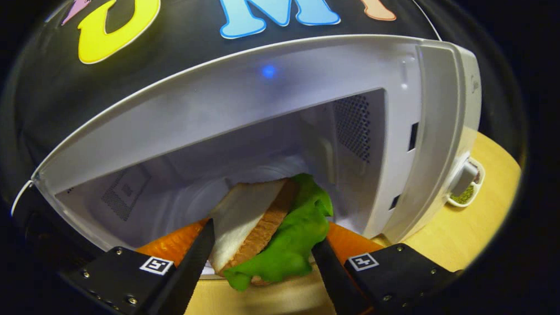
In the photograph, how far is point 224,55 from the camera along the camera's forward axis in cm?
32.4

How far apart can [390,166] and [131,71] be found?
510 millimetres

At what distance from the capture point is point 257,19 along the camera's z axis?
0.301m

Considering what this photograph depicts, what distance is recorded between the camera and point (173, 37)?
0.261m

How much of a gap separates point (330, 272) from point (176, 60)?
0.464m

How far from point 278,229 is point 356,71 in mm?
116

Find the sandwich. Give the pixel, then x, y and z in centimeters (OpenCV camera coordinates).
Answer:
(269, 228), at (-0.6, 5.5, 11.2)

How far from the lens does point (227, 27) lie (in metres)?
0.292

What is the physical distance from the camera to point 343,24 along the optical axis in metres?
0.354

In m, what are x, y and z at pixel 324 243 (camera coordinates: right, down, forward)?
(0.031, 0.065, 0.105)

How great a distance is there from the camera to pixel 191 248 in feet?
0.283

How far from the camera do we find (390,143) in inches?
3.97

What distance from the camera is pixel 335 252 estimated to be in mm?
90

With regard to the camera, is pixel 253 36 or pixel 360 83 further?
pixel 253 36

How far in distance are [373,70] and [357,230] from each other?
0.183 meters

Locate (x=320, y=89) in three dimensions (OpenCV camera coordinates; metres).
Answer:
(0.018, -0.032, 0.069)

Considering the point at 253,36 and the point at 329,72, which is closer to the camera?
the point at 329,72

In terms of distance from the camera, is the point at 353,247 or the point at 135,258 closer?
the point at 135,258
